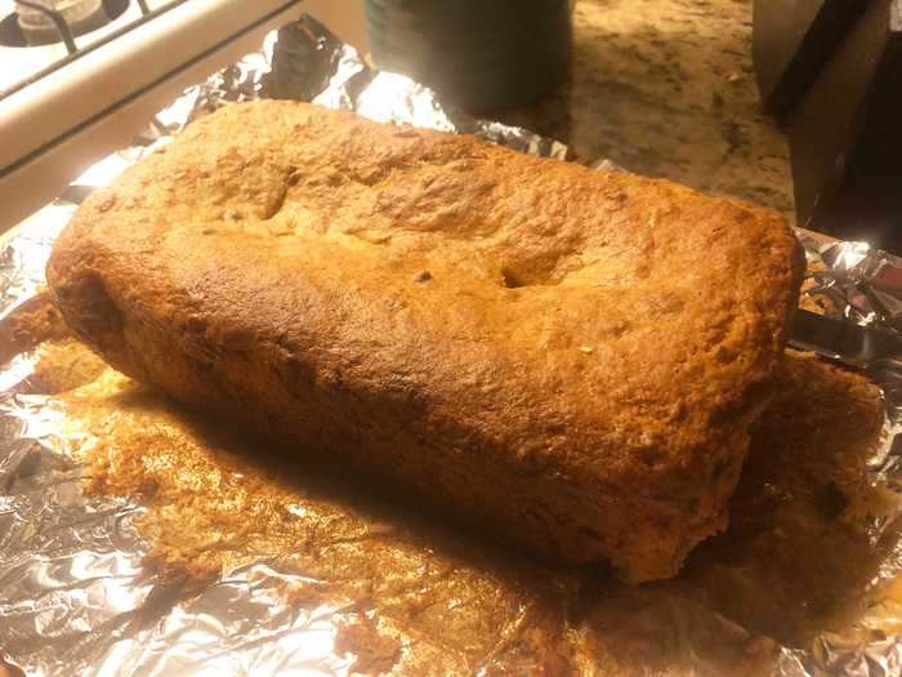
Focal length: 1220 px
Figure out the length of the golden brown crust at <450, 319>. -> ~21.5 cm
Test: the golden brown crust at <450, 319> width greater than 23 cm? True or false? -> False
